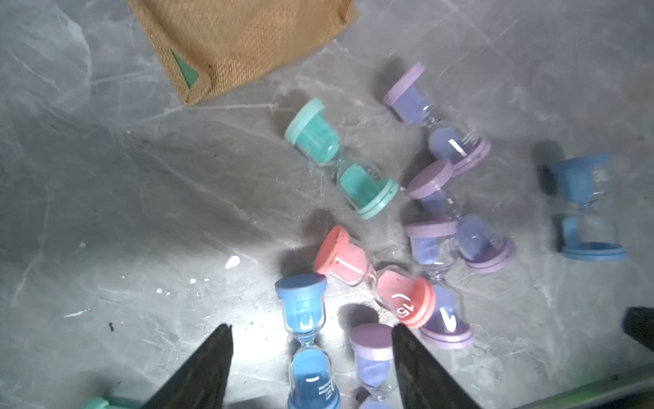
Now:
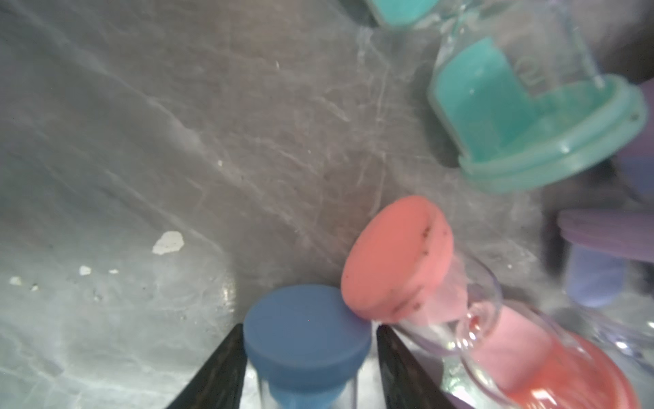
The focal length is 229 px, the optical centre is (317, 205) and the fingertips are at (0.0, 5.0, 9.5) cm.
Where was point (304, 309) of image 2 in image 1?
[299, 278]
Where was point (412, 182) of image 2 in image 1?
[340, 219]
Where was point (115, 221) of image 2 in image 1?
[208, 254]
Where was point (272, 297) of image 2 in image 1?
[284, 278]
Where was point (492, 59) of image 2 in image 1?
[358, 169]
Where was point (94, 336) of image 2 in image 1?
[195, 316]
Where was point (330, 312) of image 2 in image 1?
[309, 277]
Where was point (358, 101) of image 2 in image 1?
[312, 189]
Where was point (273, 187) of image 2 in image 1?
[279, 229]
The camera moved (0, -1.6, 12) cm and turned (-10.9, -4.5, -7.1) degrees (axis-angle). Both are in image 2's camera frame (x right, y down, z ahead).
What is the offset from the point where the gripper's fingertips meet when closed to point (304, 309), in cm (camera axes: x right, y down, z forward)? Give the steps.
Match in image 1: (299, 278)
Lens distortion: small
Corrected for the turn = (299, 278) rotated by (10.9, 4.5, 7.1) degrees = (312, 231)
Disparity in y = 231 − 309 = -78 px
Pixels from centre = 231 − 205 = 26 px
Depth = (focal length × move down − pixels from centre × move ahead) ÷ disparity = (229 × (-1.6) − 26 × 12) ÷ (-78) = (-366.4 − 312) ÷ (-78) = -678.4 ÷ (-78) = 8.7 cm
Right of the camera ≈ -0.5 cm
Down from the camera ≈ 3.7 cm
Offset = (right, down, depth) − fingertips = (-0.5, 3.7, 8.7) − (0.0, 5.0, 9.5) = (-0.5, -1.3, -0.8) cm
Between the fingers? maybe
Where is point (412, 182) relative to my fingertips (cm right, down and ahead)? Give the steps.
Match in image 1: (340, 219)
Lens distortion: small
Corrected for the turn = (340, 219) rotated by (10.9, 4.5, 7.1) degrees = (359, 179)
Disparity in x = 359 − 412 = -53 px
Pixels from centre = 359 − 317 = 42 px
Depth = (focal length × move right − pixels from centre × move ahead) ÷ disparity = (229 × 0 − 42 × 12) ÷ (-53) = (0 − 504) ÷ (-53) = -504 ÷ (-53) = 9.5 cm
Right of the camera = (x − centre x) × depth ÷ focal length = (412 − 317) × 9.5 ÷ 229 = 3.9 cm
Down from the camera = (y − centre y) × depth ÷ focal length = (182 − 205) × 9.5 ÷ 229 = -1.0 cm
Offset = (right, down, depth) − fingertips = (3.9, -1.0, 9.5) − (0.0, 5.0, 9.5) = (3.9, -6.0, 0.0) cm
Between the fingers? no
